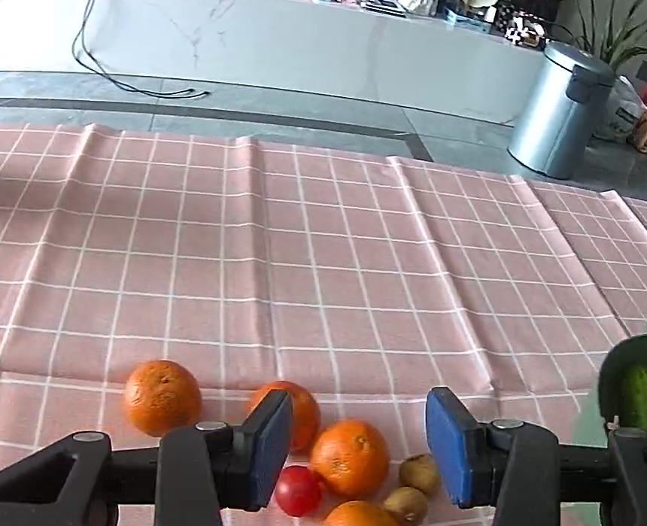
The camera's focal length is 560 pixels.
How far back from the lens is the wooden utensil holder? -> No wooden utensil holder in this image
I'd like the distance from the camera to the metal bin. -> 1.56 meters
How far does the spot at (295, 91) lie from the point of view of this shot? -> 1.76 meters
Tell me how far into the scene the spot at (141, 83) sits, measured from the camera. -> 1.60 meters
